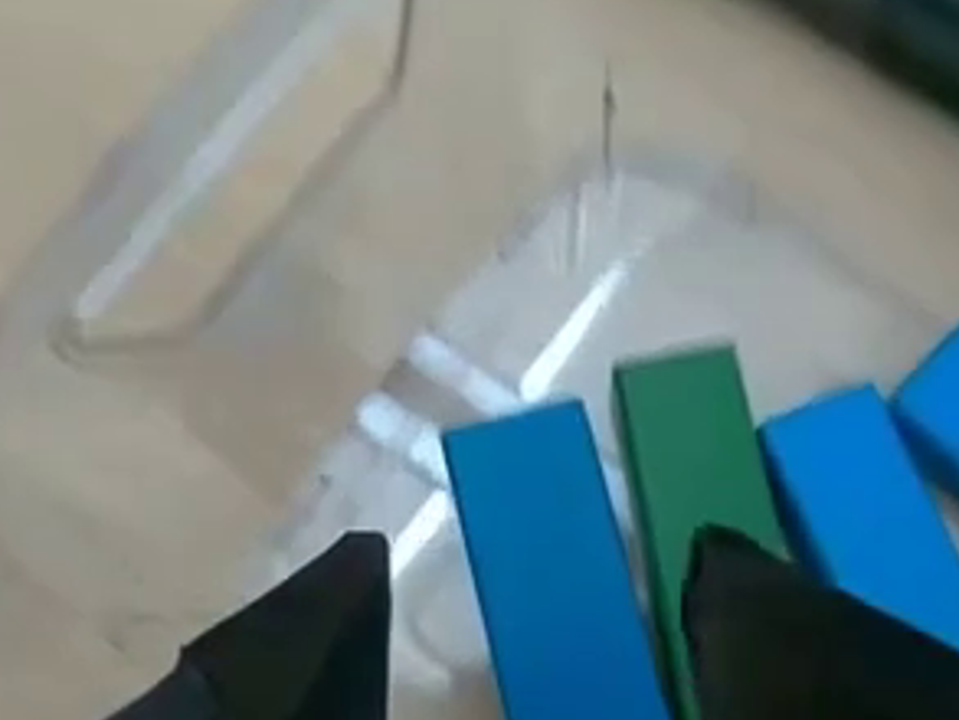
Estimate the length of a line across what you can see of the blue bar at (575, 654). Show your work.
Actual span ≈ 2.9 cm
Edges: (494, 676), (646, 636)
Apparent span = √((646 − 494)² + (676 − 636)²) = 157 px
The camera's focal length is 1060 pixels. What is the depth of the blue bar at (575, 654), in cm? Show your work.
Distance from the camera = focal length × actual span / apparent span = 1060 × 2.9 / 157 = 19.6 cm
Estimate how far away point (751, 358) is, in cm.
22.3
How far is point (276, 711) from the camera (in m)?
0.066
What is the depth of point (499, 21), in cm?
24.9
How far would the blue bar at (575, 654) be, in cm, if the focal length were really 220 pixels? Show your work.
Distance from the camera = focal length × actual span / apparent span = 220 × 2.9 / 157 = 4.1 cm
